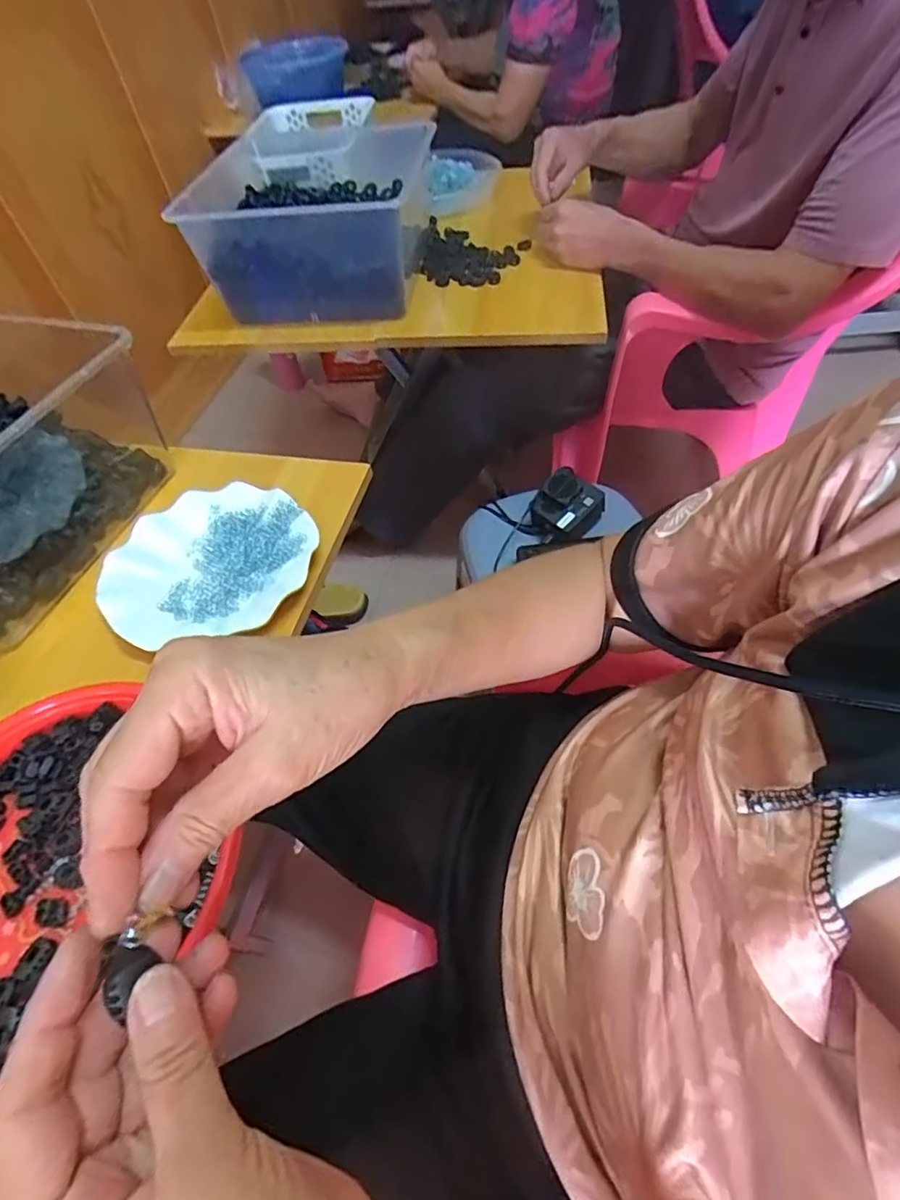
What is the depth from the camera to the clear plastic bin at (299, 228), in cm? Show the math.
Edge pixels: (163, 214), (428, 214)
Physical span across the line of sight ≈ 38.5 cm
Span in pixels = 428 − 163 = 265 px
Focal length ≈ 550 px
Distance from the camera = focal length × physical span ÷ span in pixels = 550 × 38.5 ÷ 265 = 79.9 cm
